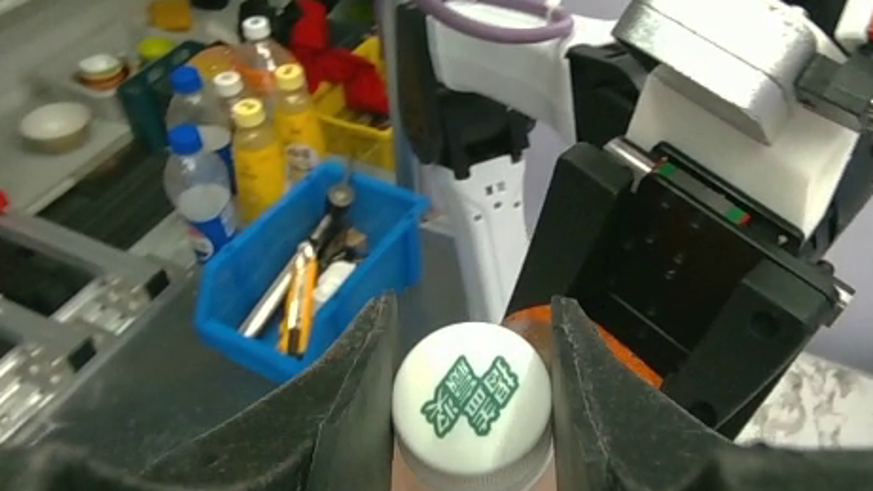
**Question:** What's the minimum gripper opening that fits around the bottle at (194, 181)? Don't use digits.
**Answer:** Six centimetres.

**Question:** What's the camera depth reading for the bottle at (194, 181)? Don't use digits.
**Answer:** Seventy-eight centimetres.

**Question:** camera to the white cap at (472, 385) distance pls
Don't use digits.
**Answer:** Thirteen centimetres.

